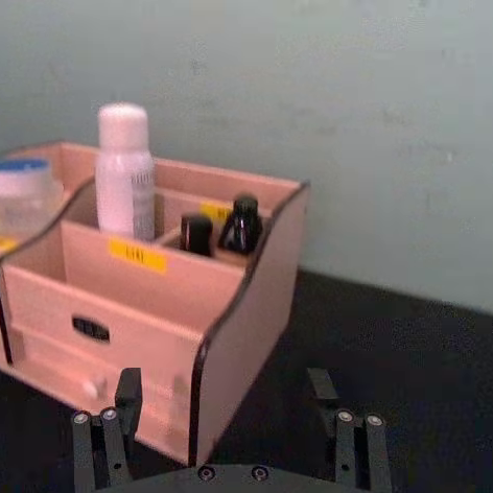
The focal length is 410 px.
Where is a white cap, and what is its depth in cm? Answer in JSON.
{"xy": [122, 120], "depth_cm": 28.1}
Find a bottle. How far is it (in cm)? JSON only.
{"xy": [125, 166], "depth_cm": 29.2}
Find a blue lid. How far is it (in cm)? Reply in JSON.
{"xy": [9, 164], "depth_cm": 33.7}
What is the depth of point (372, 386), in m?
0.326
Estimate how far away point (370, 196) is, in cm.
44.7
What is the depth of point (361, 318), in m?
0.414
